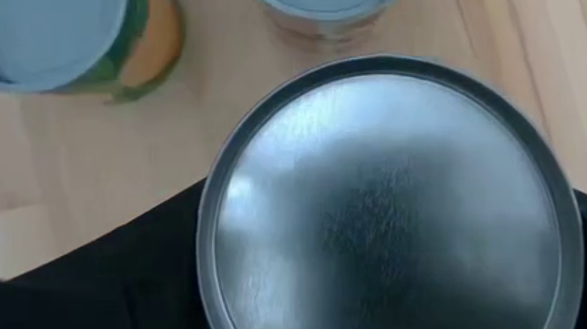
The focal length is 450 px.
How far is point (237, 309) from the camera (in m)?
0.08
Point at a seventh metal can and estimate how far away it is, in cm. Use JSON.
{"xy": [389, 215], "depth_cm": 8.1}
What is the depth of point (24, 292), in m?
0.04
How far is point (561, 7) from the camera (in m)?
0.24
